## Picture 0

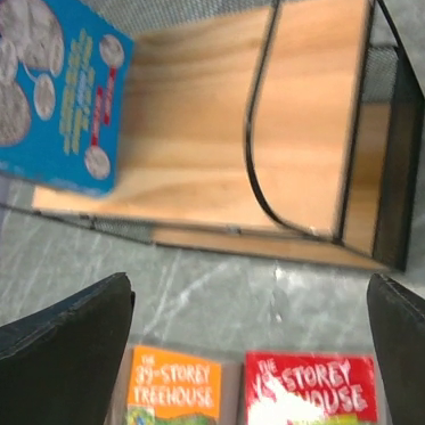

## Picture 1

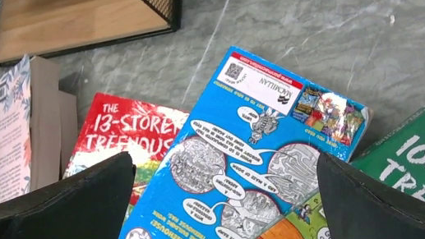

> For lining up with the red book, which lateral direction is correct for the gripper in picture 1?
left
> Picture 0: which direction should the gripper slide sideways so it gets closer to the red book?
right
